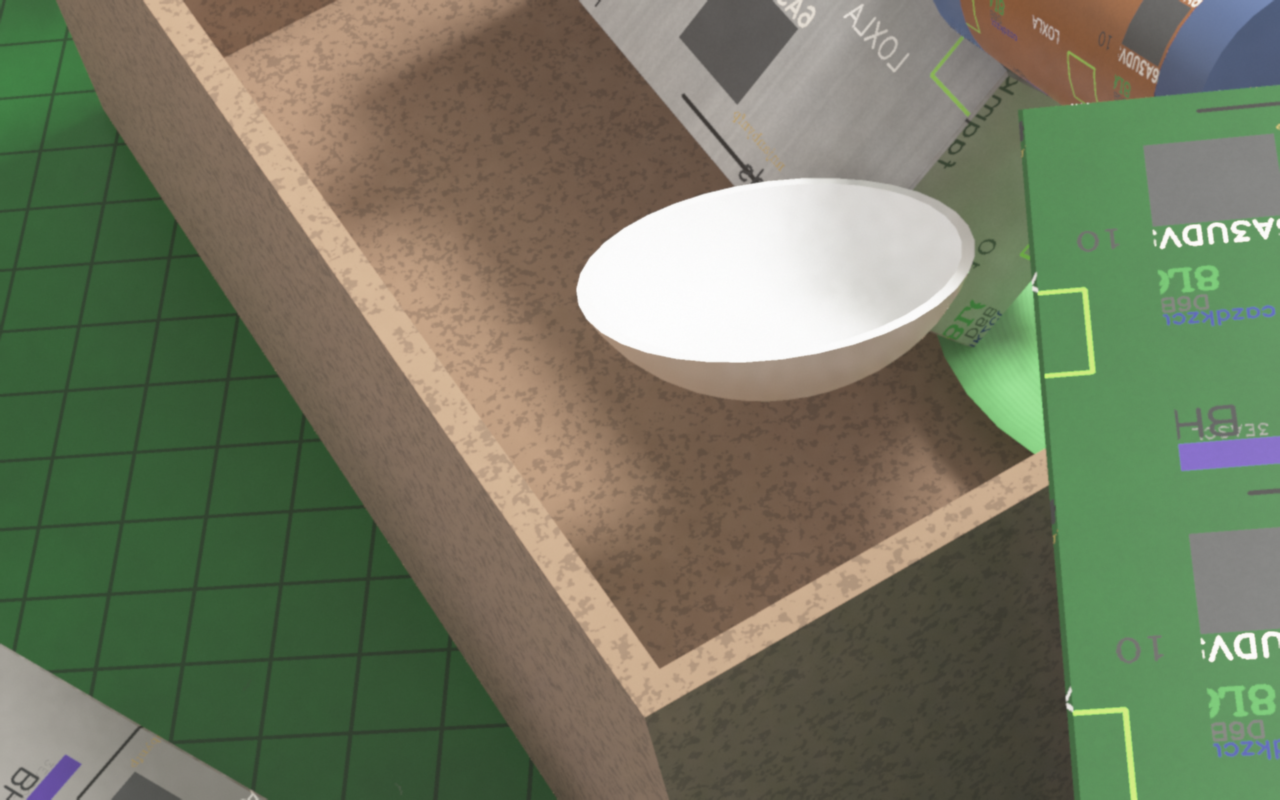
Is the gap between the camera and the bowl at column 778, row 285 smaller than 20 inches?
no

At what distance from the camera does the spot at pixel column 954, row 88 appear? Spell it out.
twenty-eight inches

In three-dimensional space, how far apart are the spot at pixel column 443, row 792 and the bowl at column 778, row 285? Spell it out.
six inches

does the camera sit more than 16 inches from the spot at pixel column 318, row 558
yes

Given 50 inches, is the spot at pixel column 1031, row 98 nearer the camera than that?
yes

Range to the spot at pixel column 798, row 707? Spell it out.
twenty-two inches

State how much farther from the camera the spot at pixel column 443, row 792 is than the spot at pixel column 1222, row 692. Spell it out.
thirteen inches

